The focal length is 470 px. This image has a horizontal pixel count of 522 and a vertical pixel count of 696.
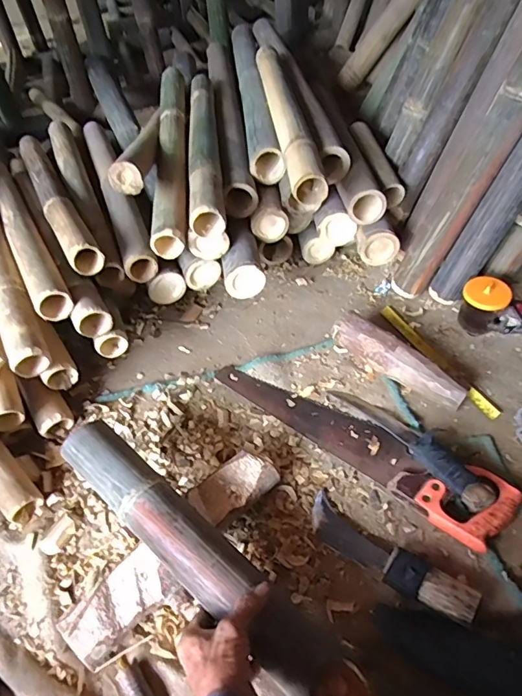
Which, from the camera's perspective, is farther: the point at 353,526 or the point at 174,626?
the point at 353,526

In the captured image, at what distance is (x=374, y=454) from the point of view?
72.8 cm

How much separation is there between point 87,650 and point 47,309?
1.521ft

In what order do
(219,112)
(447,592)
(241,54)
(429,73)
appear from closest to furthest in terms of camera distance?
(447,592)
(429,73)
(219,112)
(241,54)

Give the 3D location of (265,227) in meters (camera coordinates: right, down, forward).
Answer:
(0.009, -0.234, 0.908)

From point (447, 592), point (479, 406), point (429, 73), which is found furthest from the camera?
point (429, 73)

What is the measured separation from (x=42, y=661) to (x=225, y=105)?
43.88 inches

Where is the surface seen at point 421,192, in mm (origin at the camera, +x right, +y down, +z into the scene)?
(324, -313, 947)

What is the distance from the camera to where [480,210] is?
2.637 ft

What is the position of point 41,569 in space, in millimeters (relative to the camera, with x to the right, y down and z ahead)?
(-302, 304, 645)

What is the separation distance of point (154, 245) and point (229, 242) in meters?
0.133

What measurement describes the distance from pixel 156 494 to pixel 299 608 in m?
0.233

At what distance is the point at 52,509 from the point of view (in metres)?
0.705

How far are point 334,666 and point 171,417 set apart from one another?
0.439m

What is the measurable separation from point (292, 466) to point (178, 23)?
2.146 m

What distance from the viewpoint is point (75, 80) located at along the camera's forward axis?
1.450m

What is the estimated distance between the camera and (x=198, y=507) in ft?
2.105

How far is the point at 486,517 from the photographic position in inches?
24.73

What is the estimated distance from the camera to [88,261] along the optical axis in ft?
2.544

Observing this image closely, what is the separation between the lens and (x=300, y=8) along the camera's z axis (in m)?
1.708

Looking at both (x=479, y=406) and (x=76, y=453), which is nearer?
(x=76, y=453)

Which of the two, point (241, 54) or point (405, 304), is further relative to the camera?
point (241, 54)

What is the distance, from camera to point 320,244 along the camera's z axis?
3.137 ft
